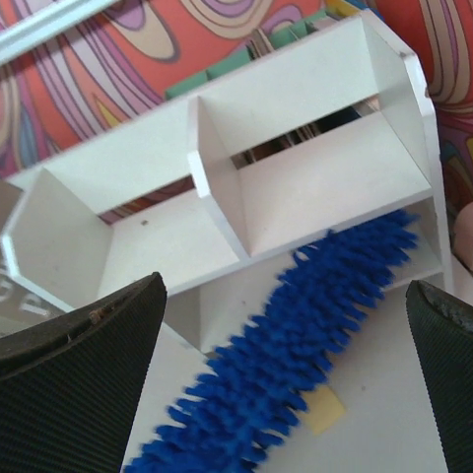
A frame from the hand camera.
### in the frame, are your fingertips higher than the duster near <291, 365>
Yes.

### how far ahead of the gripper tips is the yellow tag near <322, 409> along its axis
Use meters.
Around 0.074 meters.

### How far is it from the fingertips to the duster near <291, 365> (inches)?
Around 7.4 inches.

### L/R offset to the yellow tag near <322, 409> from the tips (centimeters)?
4.4 centimeters to the right.

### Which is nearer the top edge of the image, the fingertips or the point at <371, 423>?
The fingertips.

